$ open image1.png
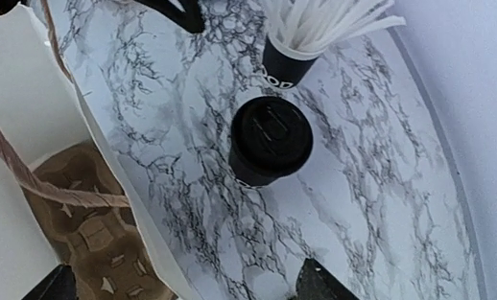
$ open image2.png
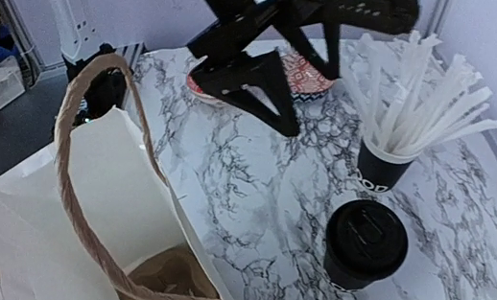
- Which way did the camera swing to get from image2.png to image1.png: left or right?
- right
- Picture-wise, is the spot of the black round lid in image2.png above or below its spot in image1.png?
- below
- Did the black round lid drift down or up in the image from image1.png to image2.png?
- down
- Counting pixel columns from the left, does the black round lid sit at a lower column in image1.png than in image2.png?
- yes
